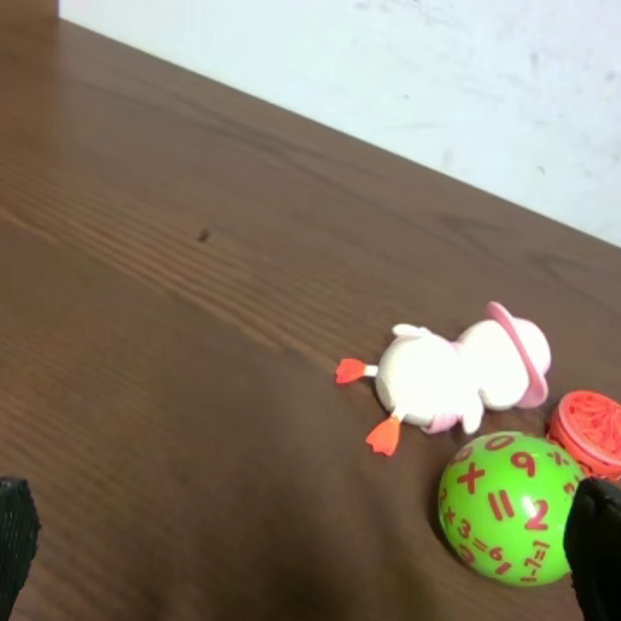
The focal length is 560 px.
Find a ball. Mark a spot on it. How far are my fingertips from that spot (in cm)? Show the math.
Where the fingertips would meet: at (286, 509), depth ≈ 9.5 cm
Ball: at (513, 476), depth ≈ 23.0 cm
Ahead = object depth - fingertip depth = 23.0 - 9.5 = 13.5 cm
Right of the fingertips ≈ 9.2 cm
Down from the fingertips ≈ 3.4 cm
Straight-line distance = √(ahead² + right² + down²) = √(13.5² + 9.2² + 3.4²) = 16.7 cm
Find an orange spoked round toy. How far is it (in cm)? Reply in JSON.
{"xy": [595, 430], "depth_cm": 32.0}
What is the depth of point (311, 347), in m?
0.347
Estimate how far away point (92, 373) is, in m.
0.292
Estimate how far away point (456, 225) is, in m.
0.519
